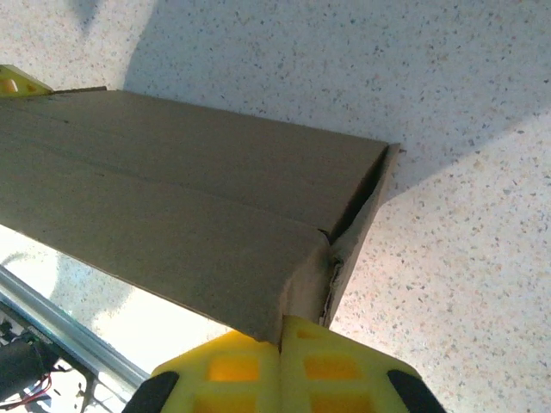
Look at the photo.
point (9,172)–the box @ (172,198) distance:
72 mm
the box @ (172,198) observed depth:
126 mm
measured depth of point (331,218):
123 mm
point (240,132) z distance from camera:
215 mm
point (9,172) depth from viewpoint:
136 mm
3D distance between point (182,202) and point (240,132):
103 mm
